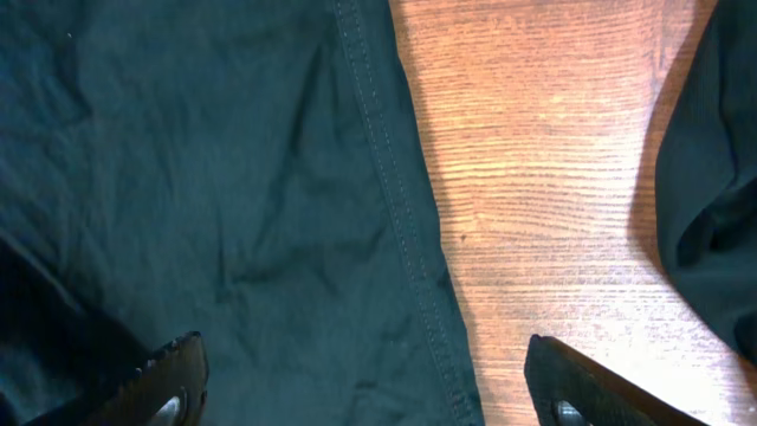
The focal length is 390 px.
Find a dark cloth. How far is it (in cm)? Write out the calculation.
Location: (705, 188)
Opposite edges: (706, 31), (706, 321)
Size in pixels = 321 − 31 = 290 px
Actual size ≈ 12.7 cm
Distance = focal length × actual size ÷ size in pixels = 390 × 12.7 ÷ 290 = 17.1 cm
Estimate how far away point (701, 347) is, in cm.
18.4
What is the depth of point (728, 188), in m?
0.156
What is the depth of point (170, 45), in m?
0.187
